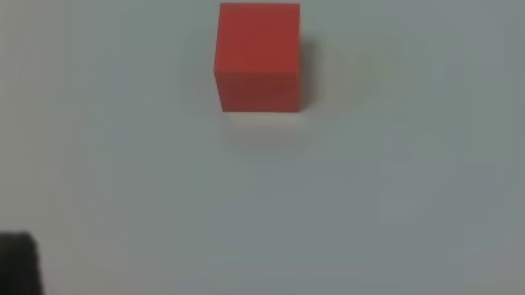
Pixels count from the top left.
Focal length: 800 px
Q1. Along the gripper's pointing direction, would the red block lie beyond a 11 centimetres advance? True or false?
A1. true

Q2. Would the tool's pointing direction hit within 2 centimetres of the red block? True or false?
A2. false

